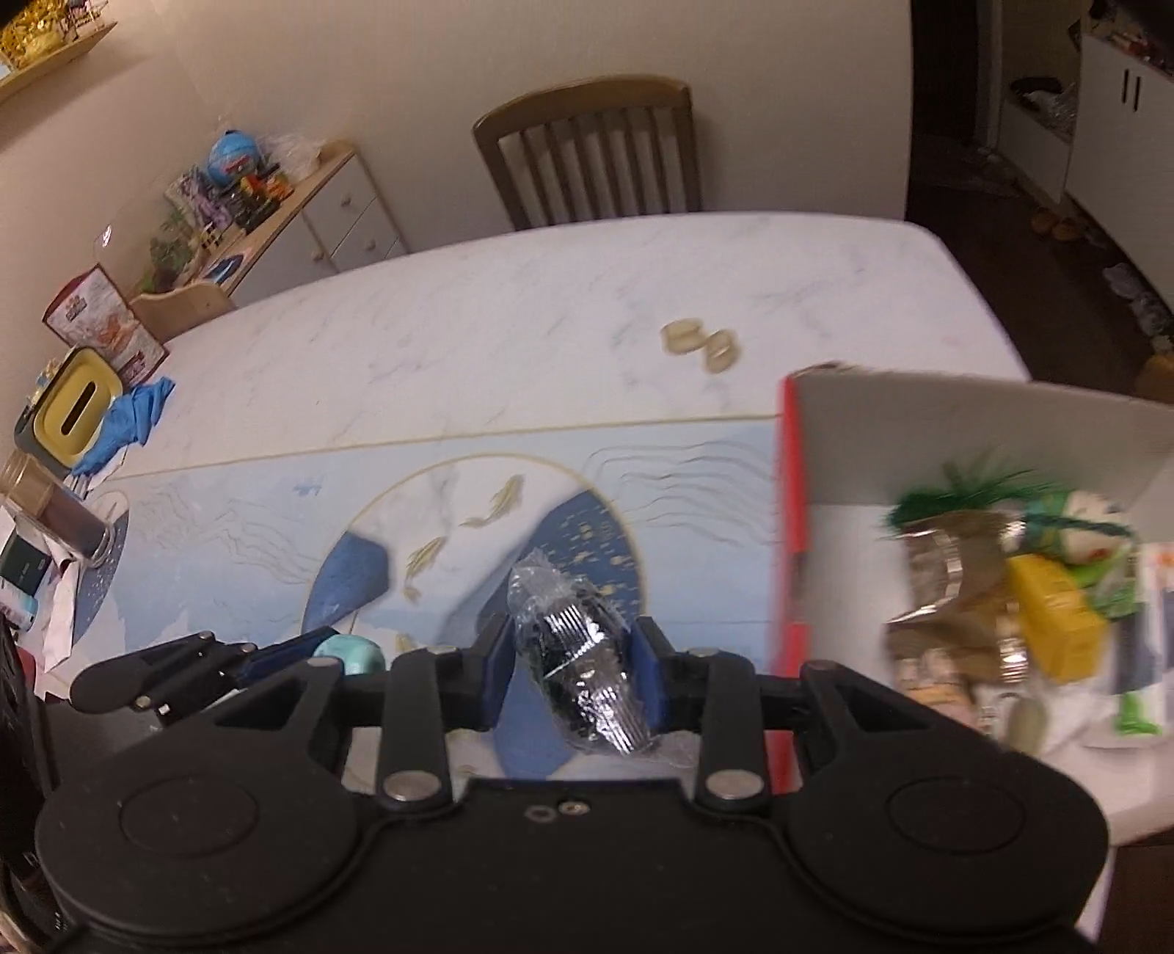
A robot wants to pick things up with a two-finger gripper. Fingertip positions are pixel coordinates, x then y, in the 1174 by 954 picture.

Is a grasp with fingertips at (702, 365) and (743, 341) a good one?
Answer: Yes

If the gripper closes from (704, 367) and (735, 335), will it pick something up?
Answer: Yes

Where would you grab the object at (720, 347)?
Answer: [[696, 370], [744, 333]]

